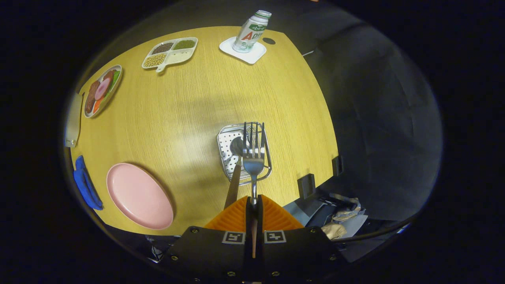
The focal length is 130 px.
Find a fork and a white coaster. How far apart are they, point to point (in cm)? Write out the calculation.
Fork: pixel (255, 164), depth ≈ 14.5 cm
White coaster: pixel (253, 55), depth ≈ 31.1 cm
Offset in the image plane ≈ 35.4 cm
Depth offset = 31.1 - 14.5 = 16.6 cm
Total distance = sqrt(offset in the image plane^2 + depth offset^2) = sqrt(35.4^2 + 16.6^2) = 39.1 cm
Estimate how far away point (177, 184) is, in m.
0.24
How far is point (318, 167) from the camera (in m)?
0.41
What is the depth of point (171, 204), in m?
0.23
